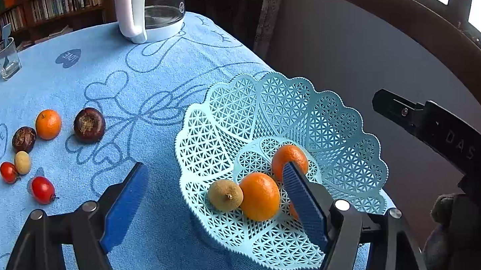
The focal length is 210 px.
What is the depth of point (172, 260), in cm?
13.6
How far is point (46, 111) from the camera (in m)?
0.199
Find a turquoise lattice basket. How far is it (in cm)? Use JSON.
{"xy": [229, 136], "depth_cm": 22.7}
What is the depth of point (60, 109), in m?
0.239
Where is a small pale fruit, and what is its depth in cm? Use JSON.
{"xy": [226, 196], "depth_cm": 14.6}
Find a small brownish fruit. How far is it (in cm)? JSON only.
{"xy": [88, 125], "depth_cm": 20.6}
